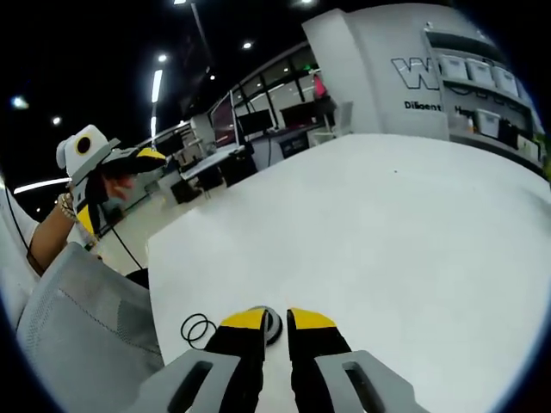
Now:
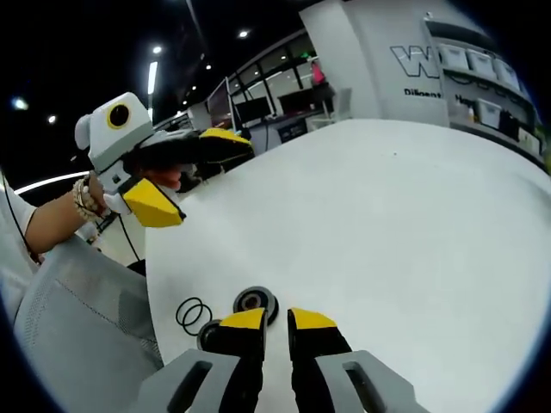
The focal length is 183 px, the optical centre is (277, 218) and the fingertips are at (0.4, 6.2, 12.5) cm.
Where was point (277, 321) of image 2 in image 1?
[280, 339]
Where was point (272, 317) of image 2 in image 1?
[276, 335]
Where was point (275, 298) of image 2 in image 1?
[279, 318]
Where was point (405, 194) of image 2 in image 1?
[406, 211]
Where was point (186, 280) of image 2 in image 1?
[189, 293]
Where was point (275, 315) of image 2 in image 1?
[278, 334]
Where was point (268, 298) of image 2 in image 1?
[272, 318]
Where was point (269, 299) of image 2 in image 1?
[274, 319]
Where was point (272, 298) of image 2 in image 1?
[276, 317]
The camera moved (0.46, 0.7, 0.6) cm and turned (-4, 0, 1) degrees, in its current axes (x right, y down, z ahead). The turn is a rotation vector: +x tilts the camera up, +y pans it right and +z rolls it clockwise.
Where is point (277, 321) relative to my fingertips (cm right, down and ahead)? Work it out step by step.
In image 1: (280, 339)
Lens distortion: too large to triangulate
Estimated depth ≈ 15.3 cm
Right of the camera ≈ -0.1 cm
Down from the camera ≈ 9.7 cm
From the fingertips = (right, down, depth) − fingertips = (-0.1, 9.7, 15.3) − (0.4, 6.2, 12.5) = (-0.5, 3.5, 2.8) cm
Would the fingertips close on that exact spot? no
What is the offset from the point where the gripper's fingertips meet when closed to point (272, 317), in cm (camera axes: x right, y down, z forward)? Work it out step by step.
In image 1: (276, 335)
Lens distortion: too large to triangulate
Estimated depth ≈ 14.6 cm
Right of the camera ≈ -0.5 cm
Down from the camera ≈ 8.8 cm
From the fingertips = (right, down, depth) − fingertips = (-0.5, 8.8, 14.6) − (0.4, 6.2, 12.5) = (-0.9, 2.6, 2.1) cm
Would the fingertips close on that exact spot? no
